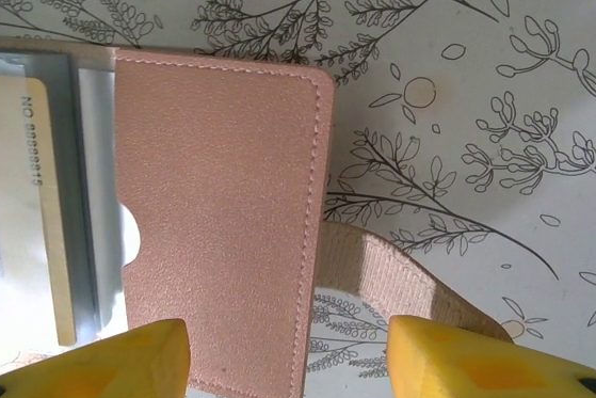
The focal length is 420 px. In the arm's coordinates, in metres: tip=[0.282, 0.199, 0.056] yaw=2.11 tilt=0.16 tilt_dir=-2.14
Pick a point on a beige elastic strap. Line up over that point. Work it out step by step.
Beige elastic strap: pixel (361, 265)
Going straight down, the gripper lands at: (293, 283)
Error right in the image ≈ 0.020 m
Error up in the image ≈ 0.003 m
Image right, in the arm's axes = (cos(yaw), sin(yaw)) = (cos(2.11), sin(2.11)) = (-0.513, 0.858)
Image up, in the arm's axes = (-sin(yaw), cos(yaw)) = (-0.858, -0.513)
Move = error right × image right + error up × image up = 0.020 × (-0.513, 0.858) + 0.003 × (-0.858, -0.513) = (-0.013, 0.016) m
Goal = tip + move = (0.282, 0.199) + (-0.013, 0.016) = (0.269, 0.215) m
Distance to move = √((-0.013)² + 0.016²) = 0.021 m
Already lined up (within 0.02 m)? 0.021 ≥ 0.02, so no
